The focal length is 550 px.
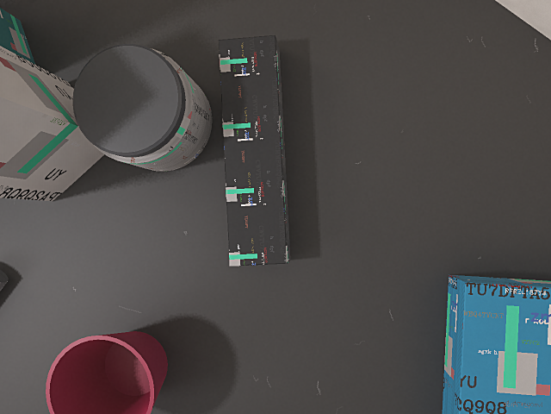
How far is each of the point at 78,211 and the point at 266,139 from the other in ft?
0.609

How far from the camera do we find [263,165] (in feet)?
1.443

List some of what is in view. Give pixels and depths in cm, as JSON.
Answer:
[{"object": "jar", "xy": [141, 108], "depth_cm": 39.0}, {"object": "box", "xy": [254, 151], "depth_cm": 44.1}, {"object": "cup", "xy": [107, 375], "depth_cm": 48.3}]

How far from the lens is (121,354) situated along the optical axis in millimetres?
482

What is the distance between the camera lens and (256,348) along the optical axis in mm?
475

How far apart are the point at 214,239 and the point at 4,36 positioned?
0.242 m

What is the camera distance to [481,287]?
0.405 meters

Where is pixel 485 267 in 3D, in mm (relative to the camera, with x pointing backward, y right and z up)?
(-459, 175, -51)

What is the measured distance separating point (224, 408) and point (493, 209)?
0.933ft

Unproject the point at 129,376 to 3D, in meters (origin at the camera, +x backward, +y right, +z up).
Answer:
(-0.481, -0.127, -0.147)

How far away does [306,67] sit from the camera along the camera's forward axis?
18.77 inches

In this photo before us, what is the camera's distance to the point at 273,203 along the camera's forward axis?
1.438 ft

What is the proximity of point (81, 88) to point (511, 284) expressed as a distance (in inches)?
13.60

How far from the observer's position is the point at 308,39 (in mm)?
477

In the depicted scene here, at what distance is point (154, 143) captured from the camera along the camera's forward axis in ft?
1.277
